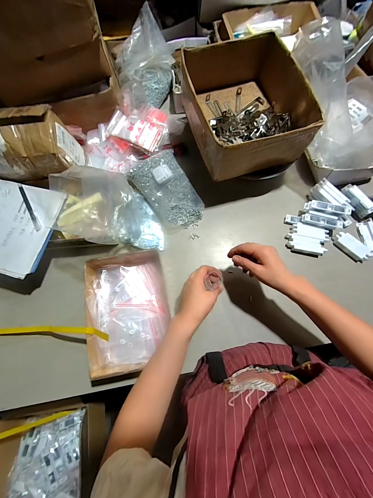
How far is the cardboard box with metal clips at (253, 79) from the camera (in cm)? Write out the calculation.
Edges: (233, 40), (268, 168)
Real size ≈ 34.2 cm
Apparent size = √((268 − 233)² + (168 − 40)²) = 133 px
Focal length ≈ 210 px
Depth = focal length × real size / apparent size = 210 × 34.2 / 133 = 54.0 cm
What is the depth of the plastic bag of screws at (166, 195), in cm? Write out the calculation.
Edges: (145, 158), (188, 228)
Real size ≈ 22.5 cm
Apparent size = √((188 − 145)² + (228 − 158)²) = 82 px
Depth = focal length × real size / apparent size = 210 × 22.5 / 82 = 57.6 cm
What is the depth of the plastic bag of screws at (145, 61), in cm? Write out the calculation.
Edges: (141, 8), (161, 106)
Real size ≈ 31.5 cm
Apparent size = √((161 − 141)² + (106 − 8)²) = 100 px
Depth = focal length × real size / apparent size = 210 × 31.5 / 100 = 66.2 cm
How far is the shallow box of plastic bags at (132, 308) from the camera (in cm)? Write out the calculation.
Edges: (127, 253), (127, 374)
Real size ≈ 28.6 cm
Apparent size = 374 − 253 = 121 px
Depth = focal length × real size / apparent size = 210 × 28.6 / 121 = 49.6 cm
